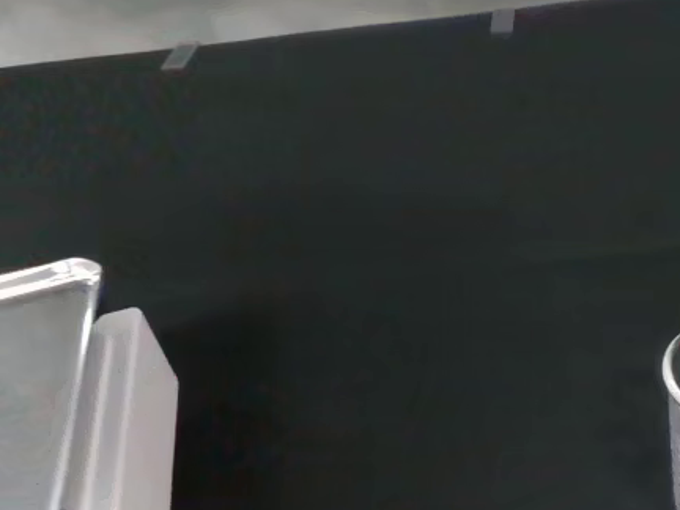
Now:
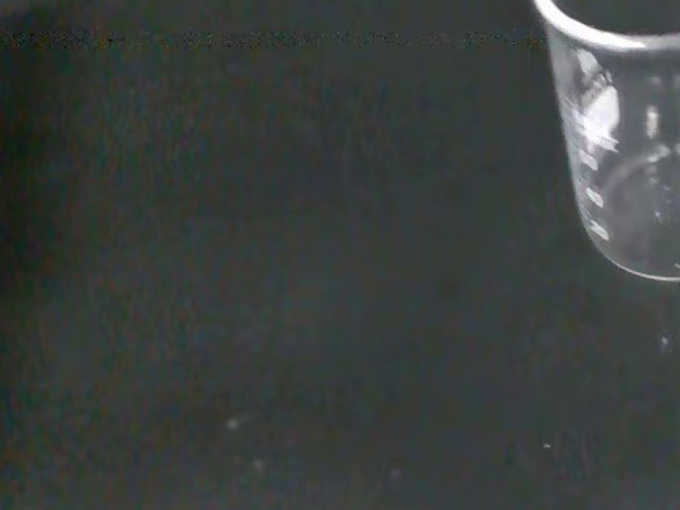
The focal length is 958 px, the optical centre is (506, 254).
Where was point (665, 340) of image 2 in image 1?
out of view
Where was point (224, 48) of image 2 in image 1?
[396, 354]
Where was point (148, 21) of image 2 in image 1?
[336, 328]
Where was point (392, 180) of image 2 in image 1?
[533, 470]
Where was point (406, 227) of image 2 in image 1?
[546, 509]
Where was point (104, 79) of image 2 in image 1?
[306, 373]
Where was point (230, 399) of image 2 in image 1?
out of view
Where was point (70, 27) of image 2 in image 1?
[275, 328]
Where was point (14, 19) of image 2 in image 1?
[229, 317]
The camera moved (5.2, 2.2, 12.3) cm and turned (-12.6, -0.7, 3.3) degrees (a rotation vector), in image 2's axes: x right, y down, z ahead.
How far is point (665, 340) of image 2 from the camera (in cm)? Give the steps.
In image 1: out of view, so can't triangulate
Estimated depth ≈ 23.1 cm
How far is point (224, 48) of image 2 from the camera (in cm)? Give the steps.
In image 1: (396, 354)
Lens distortion: small
Corrected for the turn = (396, 354) rotated by (12.6, 0.7, -3.3) degrees = (408, 148)
Parallax in x = 408 − 224 = 184 px
Pixels from centre = 408 − 506 = -98 px
Depth = (focal length × move right − pixels from centre × move ahead) ÷ parallax = (958 × 5.2 − (-98) × 12.3) ÷ 184 = (4981.6 − (-1205.4)) ÷ 184 = 6187 ÷ 184 = 33.6 cm
